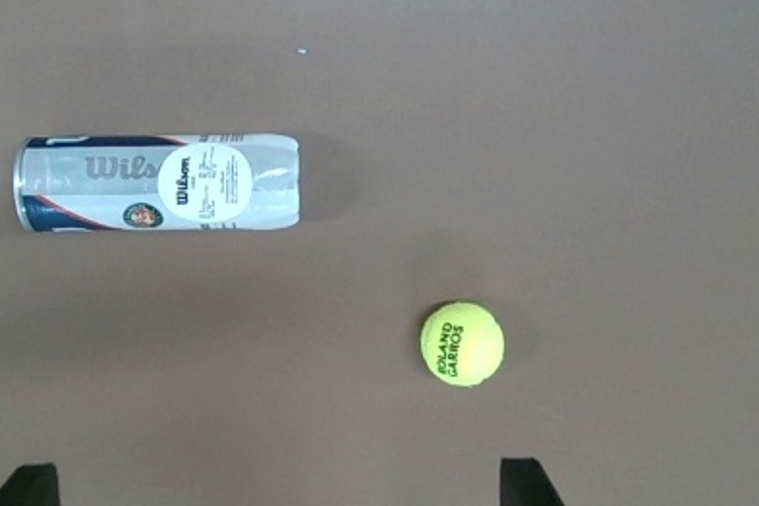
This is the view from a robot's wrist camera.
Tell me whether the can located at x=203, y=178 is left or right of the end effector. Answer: Left
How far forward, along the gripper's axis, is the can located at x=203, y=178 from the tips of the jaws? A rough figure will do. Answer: About 40 cm
